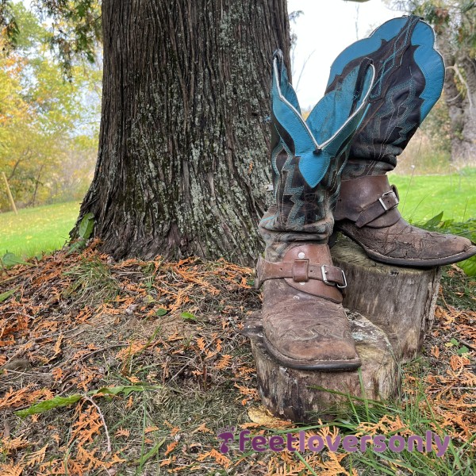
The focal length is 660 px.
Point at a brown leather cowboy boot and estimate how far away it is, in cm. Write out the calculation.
Pixel: (308, 225)
Edge pixels: (279, 51), (301, 368)
Size in pixels = sqrt((301 - 279)^2 + (368 - 51)^2) = 318 px
True size: about 36.0 cm
Depth = focal length * true size / size in pixels = 660 * 36.0 / 318 = 74.7 cm
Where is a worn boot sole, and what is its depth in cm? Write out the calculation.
Pixel: (314, 365)
Edge pixels: (266, 350), (357, 368)
Size in pixels = sqrt((357 - 266)^2 + (368 - 350)^2) = 93 px
True size: about 9.2 cm
Depth = focal length * true size / size in pixels = 660 * 9.2 / 93 = 65.3 cm
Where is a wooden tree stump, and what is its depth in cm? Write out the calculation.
Pixel: (301, 382)
Edge pixels: (258, 384), (396, 365)
Size in pixels = sqrt((396 - 258)^2 + (384 - 365)^2) = 139 px
True size: about 14.4 cm
Depth = focal length * true size / size in pixels = 660 * 14.4 / 139 = 68.4 cm
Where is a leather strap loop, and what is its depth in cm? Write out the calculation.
Pixel: (298, 272)
Edge pixels: (256, 269), (344, 276)
Size in pixels = sqrt((344 - 256)^2 + (276 - 269)^2) = 88 px
True size: about 10.0 cm
Depth = focal length * true size / size in pixels = 660 * 10.0 / 88 = 75.0 cm
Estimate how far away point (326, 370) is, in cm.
65.7
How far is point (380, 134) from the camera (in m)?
0.855
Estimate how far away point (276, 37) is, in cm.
100.9
